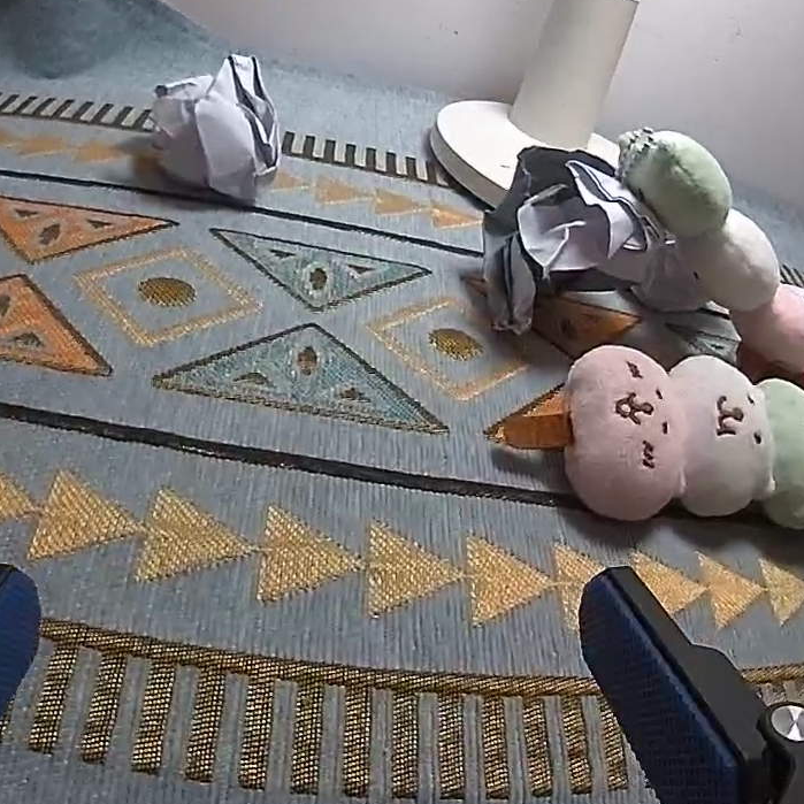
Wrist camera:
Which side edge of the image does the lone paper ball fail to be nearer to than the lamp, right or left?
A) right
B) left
A) right
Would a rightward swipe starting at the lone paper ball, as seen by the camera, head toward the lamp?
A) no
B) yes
B) yes
